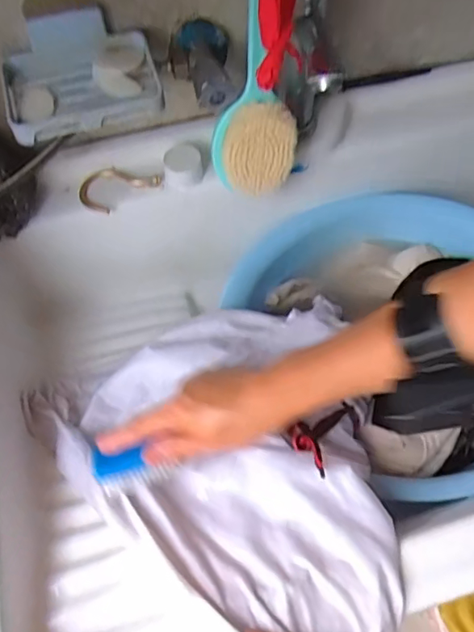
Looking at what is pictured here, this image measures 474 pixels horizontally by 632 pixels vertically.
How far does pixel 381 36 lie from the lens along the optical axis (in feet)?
1.834

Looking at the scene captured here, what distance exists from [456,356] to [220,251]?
373mm

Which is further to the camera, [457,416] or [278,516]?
[278,516]

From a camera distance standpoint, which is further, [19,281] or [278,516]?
[19,281]

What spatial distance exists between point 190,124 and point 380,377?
357 millimetres

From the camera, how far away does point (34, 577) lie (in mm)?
422

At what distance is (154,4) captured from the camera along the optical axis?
457mm

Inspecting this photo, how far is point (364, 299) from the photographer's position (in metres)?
0.641

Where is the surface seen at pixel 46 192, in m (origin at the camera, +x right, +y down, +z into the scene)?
(-0.195, -0.126, 0.535)

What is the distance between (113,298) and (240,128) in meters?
0.262

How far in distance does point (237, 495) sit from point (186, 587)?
9.2cm

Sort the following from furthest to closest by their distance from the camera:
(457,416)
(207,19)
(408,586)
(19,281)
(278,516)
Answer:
1. (19,281)
2. (207,19)
3. (278,516)
4. (408,586)
5. (457,416)

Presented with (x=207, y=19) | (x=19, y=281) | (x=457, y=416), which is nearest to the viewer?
(x=457, y=416)

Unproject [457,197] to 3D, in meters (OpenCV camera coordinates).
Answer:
(0.280, -0.150, 0.664)

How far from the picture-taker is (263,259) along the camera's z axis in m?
0.675

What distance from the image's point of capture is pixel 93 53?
449mm

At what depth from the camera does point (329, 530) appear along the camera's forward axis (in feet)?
1.300

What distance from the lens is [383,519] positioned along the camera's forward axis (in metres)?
0.401

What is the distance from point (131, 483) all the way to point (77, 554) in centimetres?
7.1

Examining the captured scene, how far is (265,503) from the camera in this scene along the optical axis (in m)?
0.437

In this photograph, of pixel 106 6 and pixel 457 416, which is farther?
pixel 106 6

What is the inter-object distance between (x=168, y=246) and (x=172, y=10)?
0.246 metres

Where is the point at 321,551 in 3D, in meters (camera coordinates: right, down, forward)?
(0.064, 0.177, 0.391)
